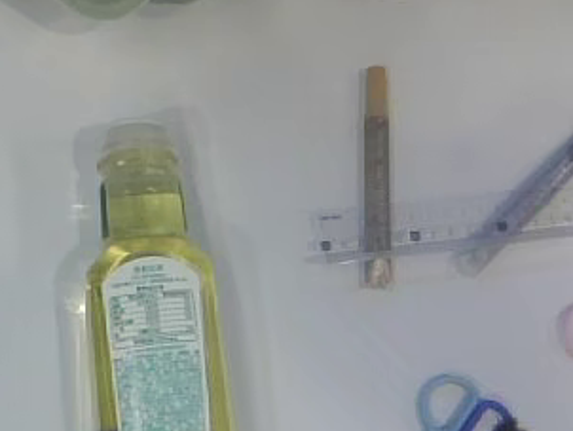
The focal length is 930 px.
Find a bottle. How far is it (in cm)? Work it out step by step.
Location: (150, 285)
Edges: (94, 342), (218, 327)
Span in the image = √((218 - 94)² + (342 - 327)²) = 125 px
True span ≈ 5.6 cm
Distance = focal length · true span / span in the image = 930 · 5.6 / 125 = 41.7 cm
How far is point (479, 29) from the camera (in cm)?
55.9
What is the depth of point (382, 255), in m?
0.498
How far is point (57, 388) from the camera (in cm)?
46.1
